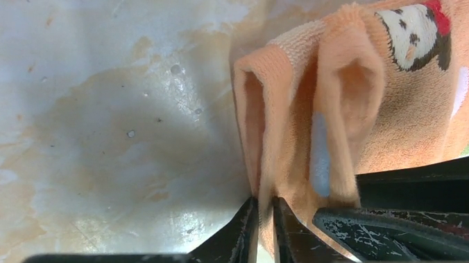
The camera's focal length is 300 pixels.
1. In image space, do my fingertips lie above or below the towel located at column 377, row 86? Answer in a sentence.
In the photo, the fingertips are below the towel located at column 377, row 86.
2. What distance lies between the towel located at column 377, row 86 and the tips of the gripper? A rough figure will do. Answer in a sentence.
The separation between the fingertips and the towel located at column 377, row 86 measures 7 centimeters.
